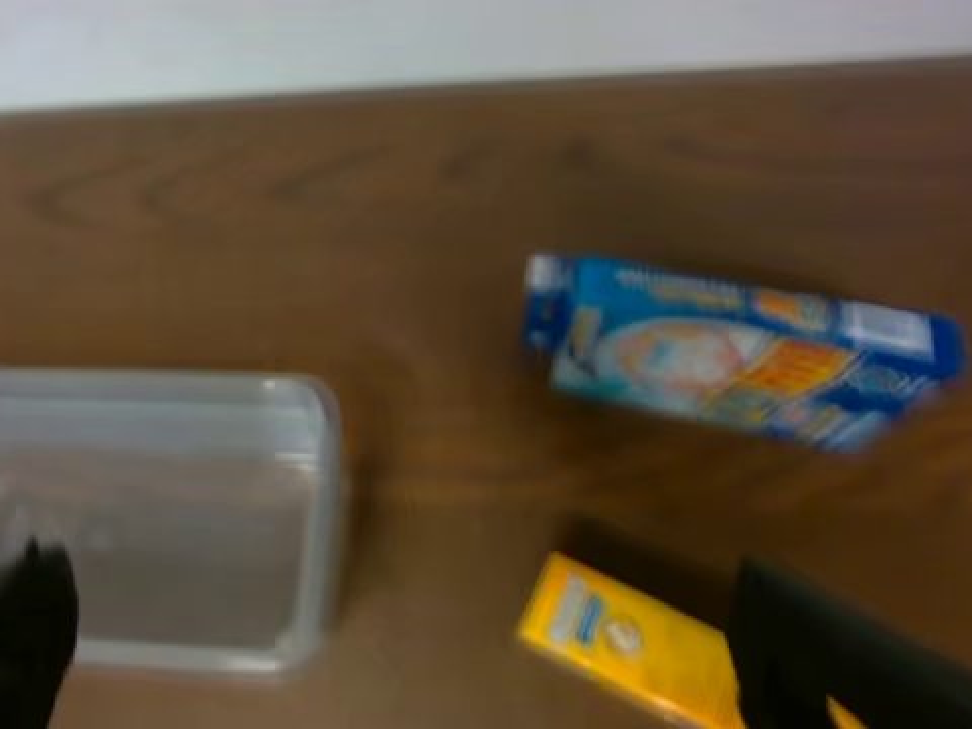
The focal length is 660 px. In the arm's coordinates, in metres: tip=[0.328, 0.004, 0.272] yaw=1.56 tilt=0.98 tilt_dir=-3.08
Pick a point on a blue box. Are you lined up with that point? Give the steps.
Blue box: pixel (776, 363)
Spot straight below the gripper: (462, 713)
Offset right in the image: about 0.163 m
Offset up in the image: about 0.148 m
Image right, in the arm's axes = (cos(yaw), sin(yaw)) = (cos(1.56), sin(1.56)) = (0.011, 1.000)
Image up, in the arm's axes = (-sin(yaw), cos(yaw)) = (-1.000, 0.011)
Move = offset right * image right + offset up * image up = 0.163 * (0.011, 1.000) + 0.148 * (-1.000, 0.011) = (-0.146, 0.165) m
Goal = tip + move = (0.328, 0.004) + (-0.146, 0.165) = (0.182, 0.169) m
Distance to move = sqrt((-0.146)^2 + 0.165^2) = 0.220 m
Lined up (within 0.02 m)? 0.220 >= 0.02, so no
